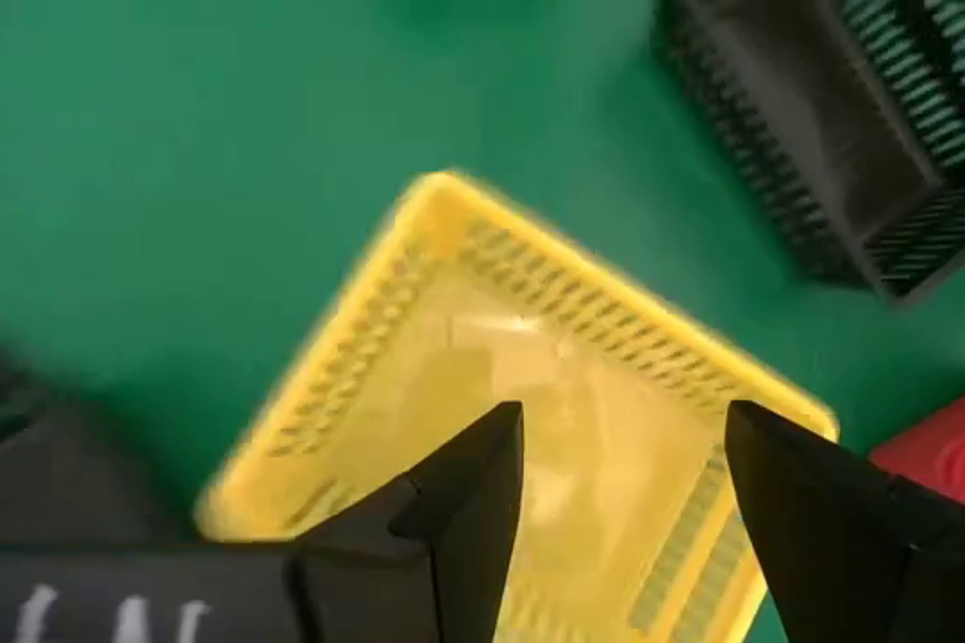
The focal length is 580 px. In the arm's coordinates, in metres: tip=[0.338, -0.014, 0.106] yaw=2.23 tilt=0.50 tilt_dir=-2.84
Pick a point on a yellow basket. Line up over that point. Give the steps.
Yellow basket: at (576, 429)
Where the gripper would land: (545, 404)
Error right in the picture ≈ 0.012 m
Error up in the picture ≈ -0.009 m
Picture right, in the arm's axes = (cos(yaw), sin(yaw)) = (cos(2.23), sin(2.23)) = (-0.612, 0.790)
Picture up, in the arm's axes = (-sin(yaw), cos(yaw)) = (-0.790, -0.612)
Move = error right · picture right + error up · picture up = 0.012 · (-0.612, 0.790) + (-0.009) · (-0.790, -0.612) = (0.000, 0.015) m
New position = tip + move = (0.338, -0.014) + (0.000, 0.015) = (0.338, 0.001) m
Distance to move = √(0.000² + 0.015²) = 0.015 m
Already lined up (within 0.02 m)? 0.015 < 0.02, so yes
